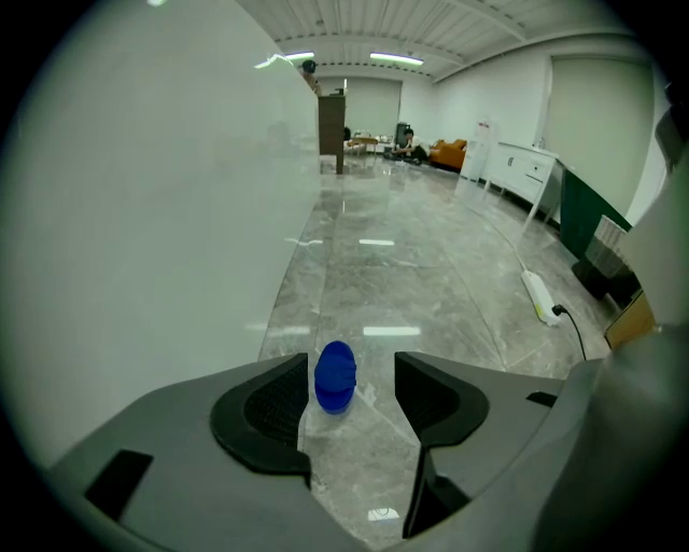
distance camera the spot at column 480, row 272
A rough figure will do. 18 inches
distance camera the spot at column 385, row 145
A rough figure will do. 172 inches
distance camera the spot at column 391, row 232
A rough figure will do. 25 inches
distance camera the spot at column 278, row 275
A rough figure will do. 15 inches
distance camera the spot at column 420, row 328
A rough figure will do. 13 inches
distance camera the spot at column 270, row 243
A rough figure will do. 13 inches
